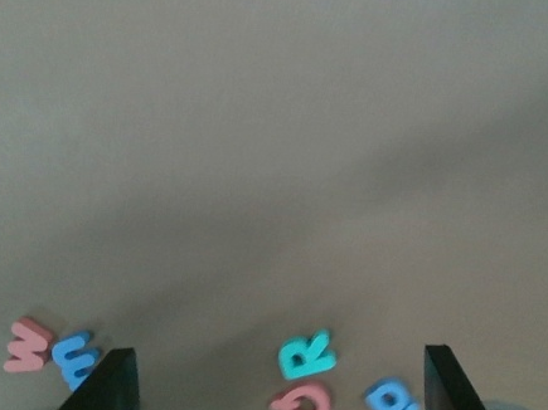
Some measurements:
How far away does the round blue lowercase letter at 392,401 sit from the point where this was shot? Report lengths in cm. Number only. 33
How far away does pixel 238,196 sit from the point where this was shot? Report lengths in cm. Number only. 30
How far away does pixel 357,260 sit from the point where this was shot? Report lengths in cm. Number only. 31
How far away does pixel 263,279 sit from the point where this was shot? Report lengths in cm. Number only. 32
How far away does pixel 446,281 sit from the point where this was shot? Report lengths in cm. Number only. 31
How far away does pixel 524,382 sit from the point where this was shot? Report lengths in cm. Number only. 33
